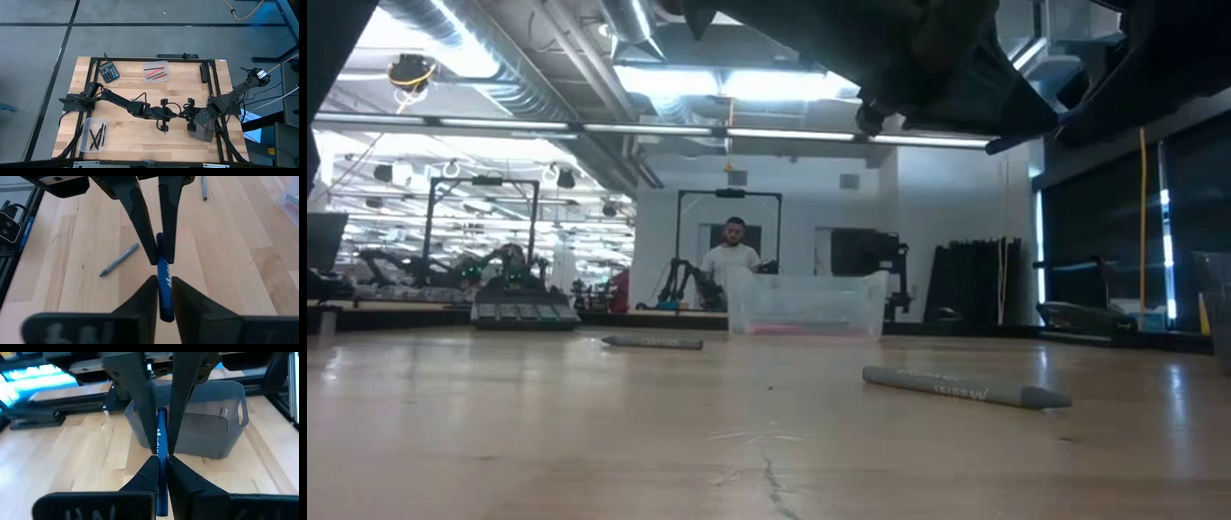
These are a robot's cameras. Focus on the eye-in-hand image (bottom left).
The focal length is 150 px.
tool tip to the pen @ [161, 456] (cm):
0.8
